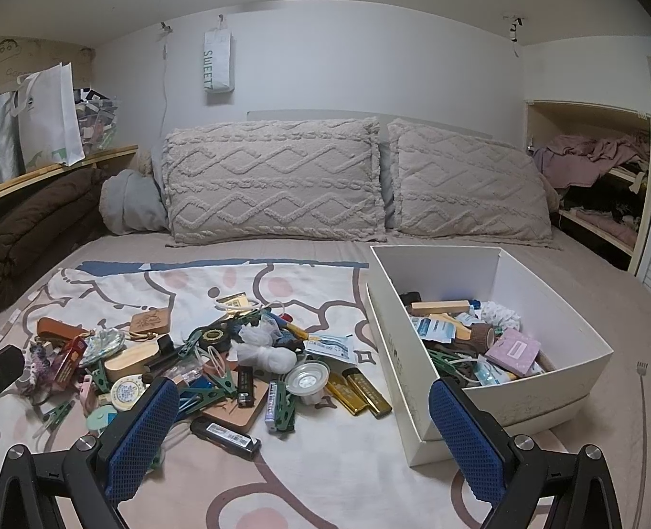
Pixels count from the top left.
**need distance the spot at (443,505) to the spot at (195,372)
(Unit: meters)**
approx 0.32 m

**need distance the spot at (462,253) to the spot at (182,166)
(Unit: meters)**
approx 0.77 m

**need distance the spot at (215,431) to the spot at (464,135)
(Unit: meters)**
approx 1.10 m

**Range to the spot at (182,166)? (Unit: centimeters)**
That's 77 cm.

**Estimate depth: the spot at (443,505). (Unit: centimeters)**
About 19 cm.

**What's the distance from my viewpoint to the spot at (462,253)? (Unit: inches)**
19 in, roughly.

